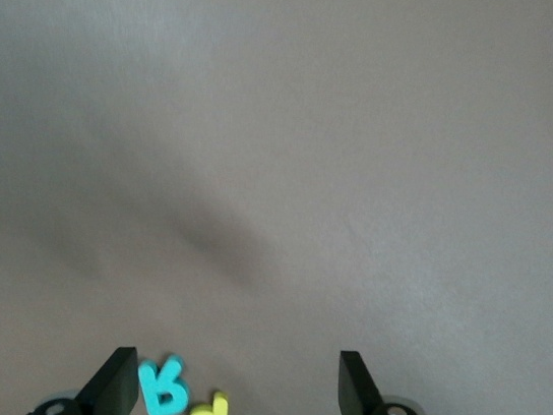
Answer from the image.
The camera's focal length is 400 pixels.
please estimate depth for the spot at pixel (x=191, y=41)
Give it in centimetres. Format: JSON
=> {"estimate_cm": 21.6}
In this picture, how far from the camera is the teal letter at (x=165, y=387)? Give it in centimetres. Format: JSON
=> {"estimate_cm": 22.5}
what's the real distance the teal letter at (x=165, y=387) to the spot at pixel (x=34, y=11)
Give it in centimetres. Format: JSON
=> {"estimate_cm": 21.9}
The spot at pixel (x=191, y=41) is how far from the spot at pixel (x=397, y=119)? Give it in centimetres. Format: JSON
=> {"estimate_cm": 12.3}
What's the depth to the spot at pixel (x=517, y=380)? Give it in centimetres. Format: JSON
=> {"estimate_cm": 25.5}
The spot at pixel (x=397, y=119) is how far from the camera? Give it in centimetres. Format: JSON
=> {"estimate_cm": 23.1}
